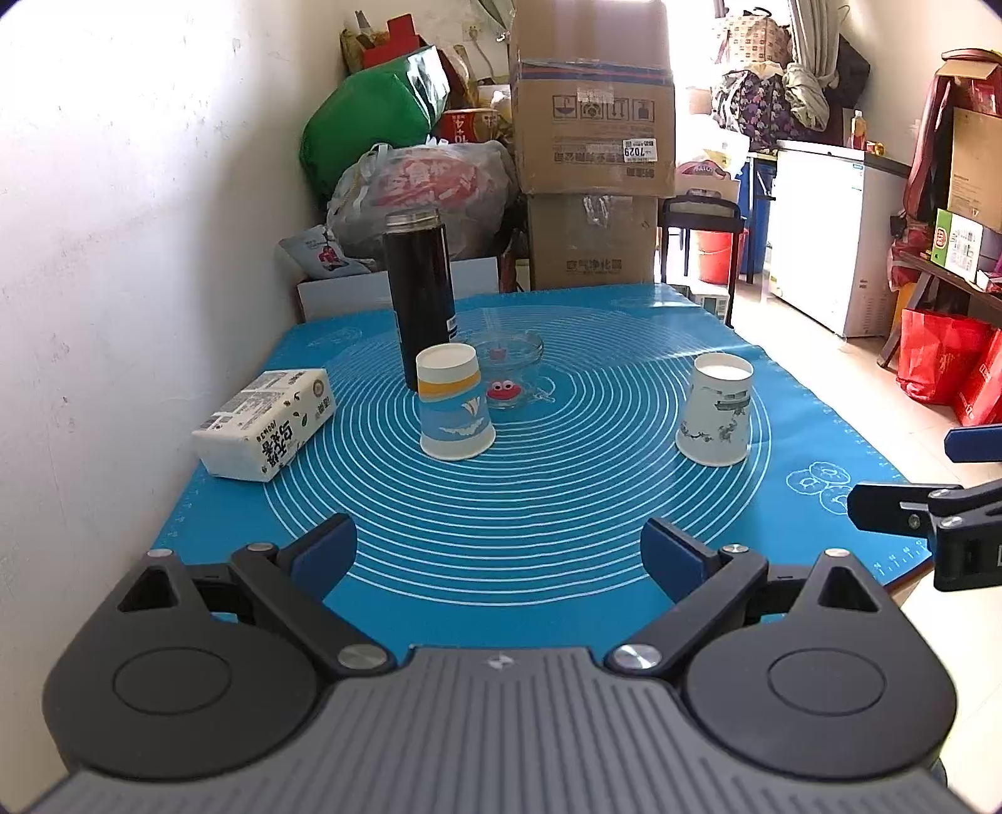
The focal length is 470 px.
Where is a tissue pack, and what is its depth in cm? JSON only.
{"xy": [267, 423], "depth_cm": 36.8}
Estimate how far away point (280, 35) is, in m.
0.619
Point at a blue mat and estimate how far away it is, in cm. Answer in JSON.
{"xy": [564, 551], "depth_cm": 30.3}
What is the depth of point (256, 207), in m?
0.620
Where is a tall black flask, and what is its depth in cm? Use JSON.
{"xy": [418, 295], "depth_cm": 45.4}
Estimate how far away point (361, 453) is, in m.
0.417
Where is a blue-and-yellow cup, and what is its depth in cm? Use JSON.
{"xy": [454, 401], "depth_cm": 37.9}
